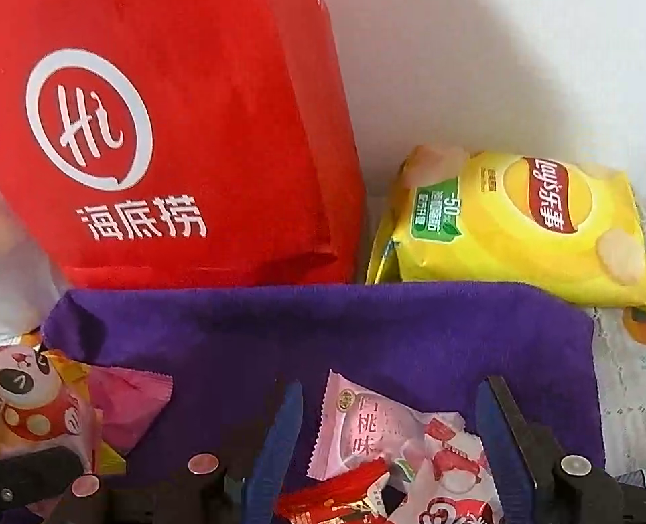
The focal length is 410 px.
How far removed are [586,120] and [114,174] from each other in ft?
1.028

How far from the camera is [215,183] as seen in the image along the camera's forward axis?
7.39 inches

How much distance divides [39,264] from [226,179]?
223mm

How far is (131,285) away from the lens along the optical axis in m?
0.264

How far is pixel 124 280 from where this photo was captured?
0.262 metres

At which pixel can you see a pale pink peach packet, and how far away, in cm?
(362, 428), 17.4 cm

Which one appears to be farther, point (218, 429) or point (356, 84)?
point (356, 84)

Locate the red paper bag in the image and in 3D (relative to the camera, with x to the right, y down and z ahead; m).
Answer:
(168,80), at (-0.065, -0.073, 0.148)

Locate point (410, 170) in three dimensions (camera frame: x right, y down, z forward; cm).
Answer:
(5.6, -6.0, 26.3)

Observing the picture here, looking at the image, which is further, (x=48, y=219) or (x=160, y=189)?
(x=48, y=219)

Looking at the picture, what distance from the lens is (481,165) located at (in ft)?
0.812

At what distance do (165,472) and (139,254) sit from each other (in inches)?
5.13

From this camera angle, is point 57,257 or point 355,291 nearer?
point 355,291

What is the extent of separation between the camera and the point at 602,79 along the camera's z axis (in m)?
0.224

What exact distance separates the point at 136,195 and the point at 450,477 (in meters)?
0.202

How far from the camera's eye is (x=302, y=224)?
198mm

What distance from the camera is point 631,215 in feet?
0.697

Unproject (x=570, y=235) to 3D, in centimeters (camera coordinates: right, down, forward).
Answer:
(14.3, -1.7, 21.0)

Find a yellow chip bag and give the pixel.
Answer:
(523, 231)

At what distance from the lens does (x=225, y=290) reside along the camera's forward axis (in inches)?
9.48
